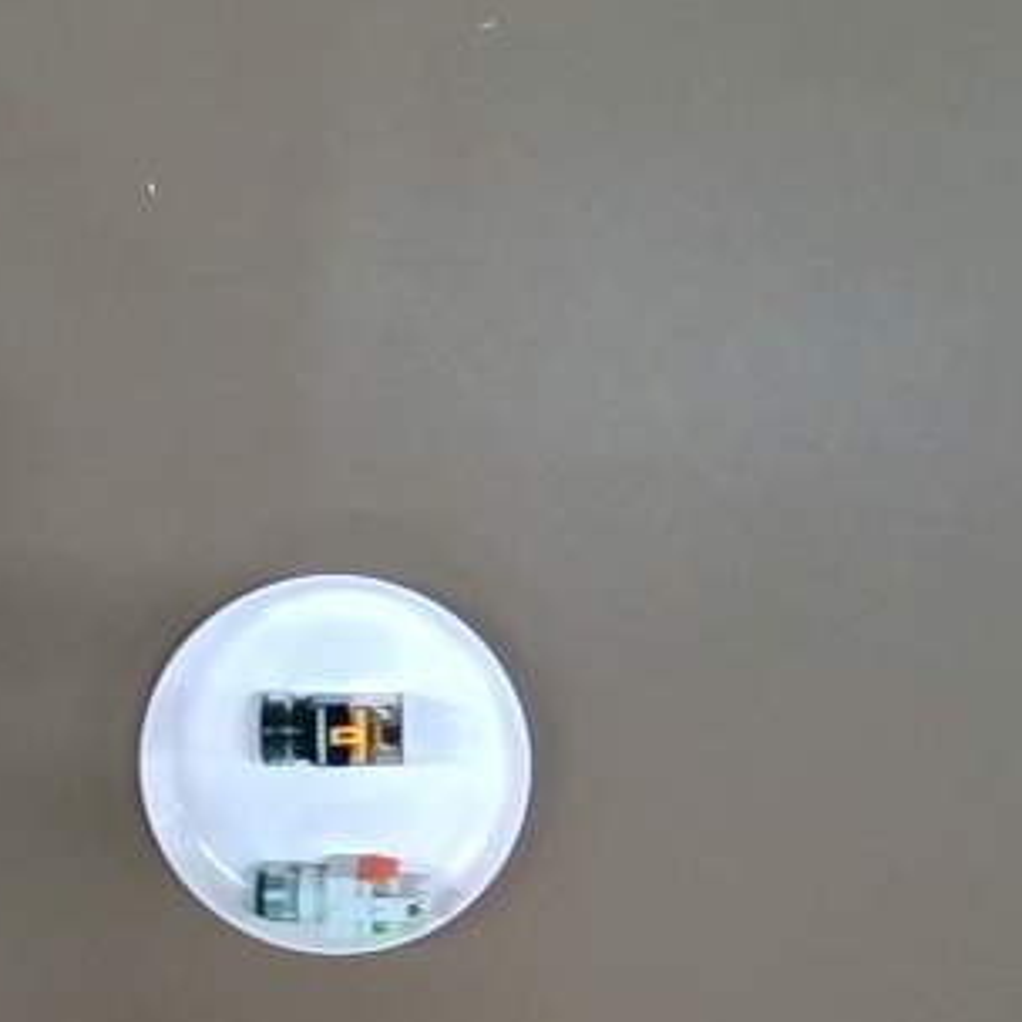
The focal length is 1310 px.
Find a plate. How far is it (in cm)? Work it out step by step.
Position in the image: (230, 811)
Edges: (142, 764), (529, 764)
Size in pixels = 529 - 142 = 387 px
Real size: about 18.4 cm
Distance from the camera = focal length * real size / size in pixels = 1310 * 18.4 / 387 = 62.3 cm
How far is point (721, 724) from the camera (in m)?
0.625
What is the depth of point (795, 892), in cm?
63.7
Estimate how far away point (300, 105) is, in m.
0.587
